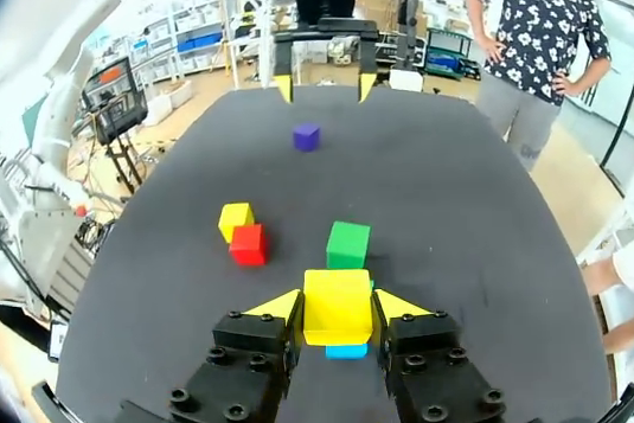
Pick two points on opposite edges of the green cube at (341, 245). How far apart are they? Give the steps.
Real size ≈ 3.1 cm
Opposite edges: (327, 243), (367, 250)
Apparent size = sqrt((367 - 327)^2 + (250 - 243)^2) = 41 px
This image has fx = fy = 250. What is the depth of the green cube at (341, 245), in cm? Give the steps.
Depth = focal length * real size / apparent size = 250 * 3.1 / 41 = 18.9 cm
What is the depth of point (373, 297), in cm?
9.7
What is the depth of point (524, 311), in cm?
19.8
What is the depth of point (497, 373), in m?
0.16
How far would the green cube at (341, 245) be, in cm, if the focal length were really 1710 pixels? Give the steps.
Depth = focal length * real size / apparent size = 1710 * 3.1 / 41 = 129.3 cm
